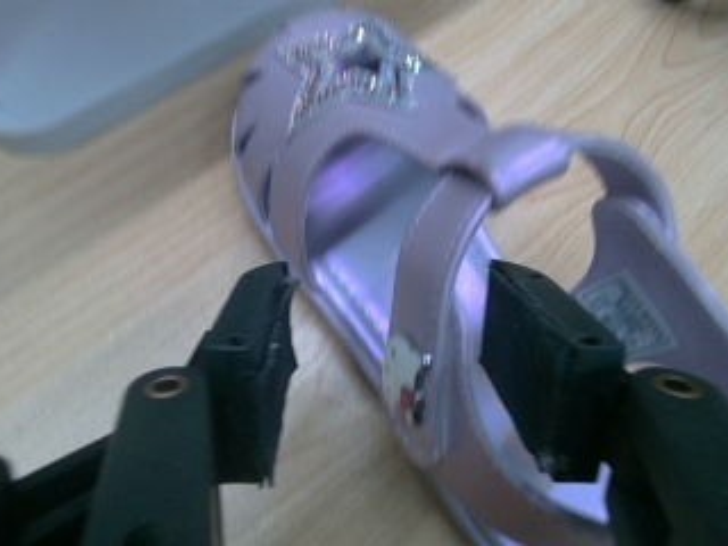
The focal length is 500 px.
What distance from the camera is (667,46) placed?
21.6 cm

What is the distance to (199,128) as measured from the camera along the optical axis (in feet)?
0.576

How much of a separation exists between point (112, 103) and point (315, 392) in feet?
0.405

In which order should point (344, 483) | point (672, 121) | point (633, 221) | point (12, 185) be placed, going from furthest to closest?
1. point (672, 121)
2. point (12, 185)
3. point (344, 483)
4. point (633, 221)

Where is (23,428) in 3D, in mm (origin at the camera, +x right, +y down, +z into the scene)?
(-93, 43, 129)

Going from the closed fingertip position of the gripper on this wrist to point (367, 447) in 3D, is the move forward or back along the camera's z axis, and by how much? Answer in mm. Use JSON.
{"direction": "forward", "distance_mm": 24}

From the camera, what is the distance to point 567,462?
0.075 meters

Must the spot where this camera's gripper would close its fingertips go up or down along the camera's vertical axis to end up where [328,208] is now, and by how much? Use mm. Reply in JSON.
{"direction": "up", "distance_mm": 27}

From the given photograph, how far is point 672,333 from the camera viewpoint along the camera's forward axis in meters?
0.109

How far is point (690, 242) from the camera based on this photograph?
0.579 feet

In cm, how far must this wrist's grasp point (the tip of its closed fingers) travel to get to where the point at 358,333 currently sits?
3.1

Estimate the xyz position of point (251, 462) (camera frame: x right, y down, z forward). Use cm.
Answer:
(-1.7, 2.8, 7.3)

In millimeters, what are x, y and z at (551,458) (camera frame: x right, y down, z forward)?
(28, 28, 75)

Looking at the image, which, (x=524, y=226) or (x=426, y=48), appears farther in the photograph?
(x=426, y=48)

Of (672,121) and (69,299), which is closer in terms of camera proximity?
(69,299)

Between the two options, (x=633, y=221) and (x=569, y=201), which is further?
(x=569, y=201)

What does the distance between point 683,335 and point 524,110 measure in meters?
0.115

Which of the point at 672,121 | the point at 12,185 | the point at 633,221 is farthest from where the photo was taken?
the point at 672,121

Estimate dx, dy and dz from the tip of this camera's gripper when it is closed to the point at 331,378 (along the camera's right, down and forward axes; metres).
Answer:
(-0.013, 0.023, 0.030)

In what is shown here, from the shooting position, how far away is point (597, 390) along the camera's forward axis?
0.072 meters

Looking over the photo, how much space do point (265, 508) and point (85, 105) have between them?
142 mm

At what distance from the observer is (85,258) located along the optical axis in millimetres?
151

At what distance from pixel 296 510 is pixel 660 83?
21.2 cm

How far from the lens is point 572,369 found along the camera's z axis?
72 millimetres

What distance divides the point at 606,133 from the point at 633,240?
0.323ft

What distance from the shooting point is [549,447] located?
0.074 meters

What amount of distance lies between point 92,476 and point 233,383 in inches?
0.84
